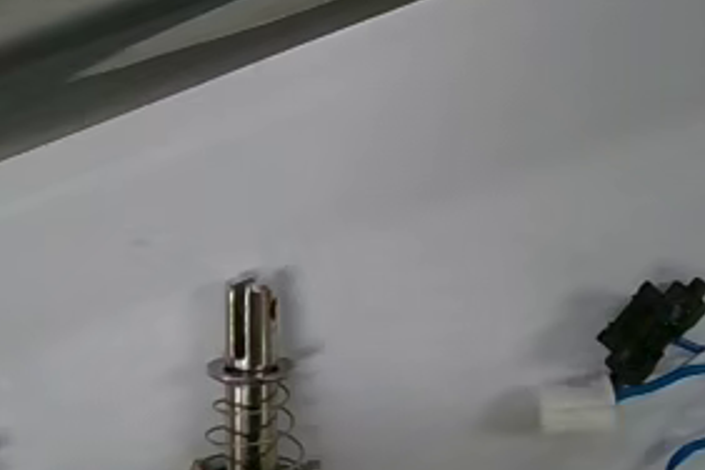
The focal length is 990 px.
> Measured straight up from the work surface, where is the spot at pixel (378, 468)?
0.000 m.
